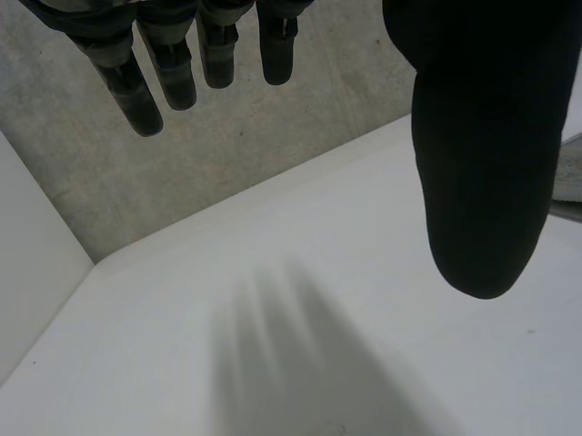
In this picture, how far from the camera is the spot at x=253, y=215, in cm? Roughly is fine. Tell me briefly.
Looks like 53 cm.

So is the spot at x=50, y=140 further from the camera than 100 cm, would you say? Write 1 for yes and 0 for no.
0

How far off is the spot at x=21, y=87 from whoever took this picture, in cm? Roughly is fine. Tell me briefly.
Estimated at 58 cm.

